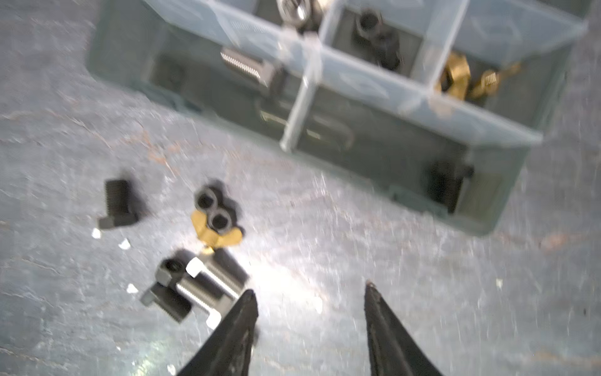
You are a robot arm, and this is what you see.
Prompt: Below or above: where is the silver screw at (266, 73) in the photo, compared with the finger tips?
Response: above

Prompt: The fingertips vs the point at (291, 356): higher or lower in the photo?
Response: higher

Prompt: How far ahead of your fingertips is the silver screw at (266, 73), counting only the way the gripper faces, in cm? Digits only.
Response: 12.3

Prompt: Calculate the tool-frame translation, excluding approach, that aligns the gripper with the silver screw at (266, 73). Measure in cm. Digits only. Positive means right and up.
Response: (-3.6, 8.5)

